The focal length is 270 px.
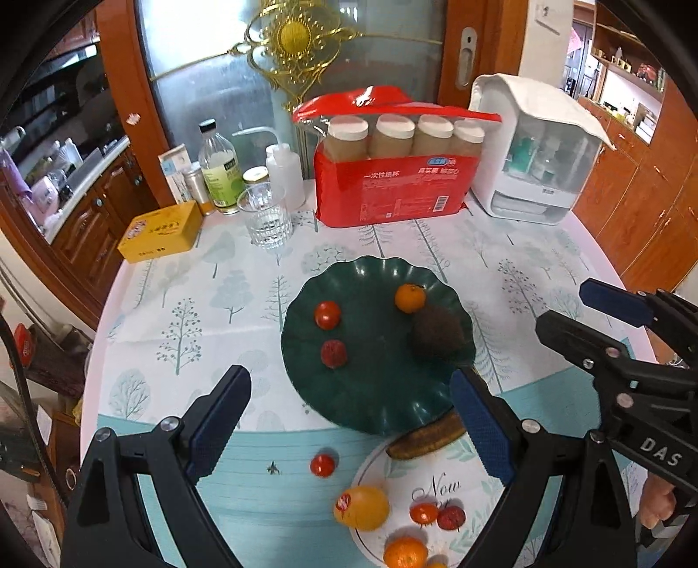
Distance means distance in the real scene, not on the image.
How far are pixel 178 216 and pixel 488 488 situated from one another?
664 mm

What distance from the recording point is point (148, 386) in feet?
0.971

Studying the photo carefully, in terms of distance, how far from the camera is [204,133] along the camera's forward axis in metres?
0.360

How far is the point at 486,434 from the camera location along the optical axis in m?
0.074

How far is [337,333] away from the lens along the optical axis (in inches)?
13.48

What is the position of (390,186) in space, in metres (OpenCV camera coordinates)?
(0.066, -0.170, 0.388)

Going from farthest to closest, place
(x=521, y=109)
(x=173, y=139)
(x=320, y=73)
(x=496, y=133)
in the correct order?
1. (x=173, y=139)
2. (x=320, y=73)
3. (x=496, y=133)
4. (x=521, y=109)

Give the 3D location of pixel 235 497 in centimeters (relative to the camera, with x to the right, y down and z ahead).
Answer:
(-13.0, 23.3, 22.7)

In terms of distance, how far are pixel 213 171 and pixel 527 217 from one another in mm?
648

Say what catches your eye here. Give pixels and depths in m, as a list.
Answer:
- mandarin (410, 298): 0.338 m
- cabinet (537, 162): 0.368 m
- rough fruit (439, 333): 0.289 m
- loose tomato (323, 465): 0.238 m
- tin (162, 232): 0.410 m
- lychee (334, 353): 0.303 m

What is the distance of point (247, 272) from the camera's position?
40.9 cm

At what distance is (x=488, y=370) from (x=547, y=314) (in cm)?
24.2

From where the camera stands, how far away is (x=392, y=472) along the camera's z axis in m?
0.249

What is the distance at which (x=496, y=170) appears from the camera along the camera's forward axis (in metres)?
0.394

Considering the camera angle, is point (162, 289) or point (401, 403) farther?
point (162, 289)

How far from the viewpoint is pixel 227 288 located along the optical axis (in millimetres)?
392

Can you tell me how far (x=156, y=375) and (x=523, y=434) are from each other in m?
0.419

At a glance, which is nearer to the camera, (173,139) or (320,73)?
(320,73)
